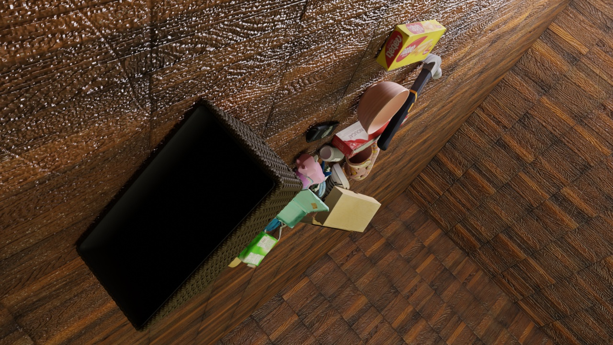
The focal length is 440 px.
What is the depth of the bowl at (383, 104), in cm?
112.5
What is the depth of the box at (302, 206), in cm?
119.4
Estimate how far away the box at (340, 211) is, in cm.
148.5
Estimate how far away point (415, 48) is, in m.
0.993
